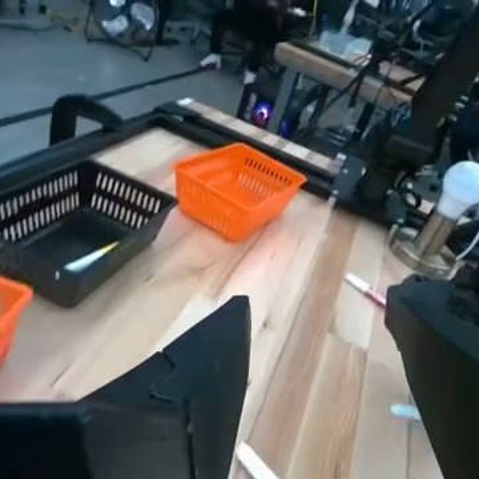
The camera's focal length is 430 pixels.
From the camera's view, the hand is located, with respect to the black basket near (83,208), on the right.
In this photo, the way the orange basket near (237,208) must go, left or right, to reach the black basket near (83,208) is left.
